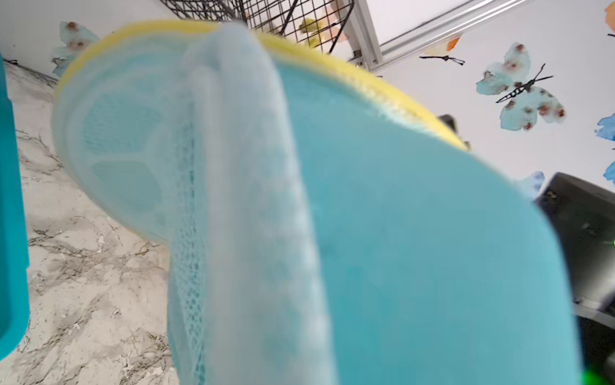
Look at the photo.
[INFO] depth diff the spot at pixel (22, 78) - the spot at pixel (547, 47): -11.4 inches
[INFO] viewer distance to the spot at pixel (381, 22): 27.1 inches
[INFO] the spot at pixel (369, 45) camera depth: 27.9 inches
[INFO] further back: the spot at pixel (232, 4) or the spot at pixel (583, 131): the spot at pixel (583, 131)
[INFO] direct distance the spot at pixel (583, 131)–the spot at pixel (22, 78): 33.6 inches
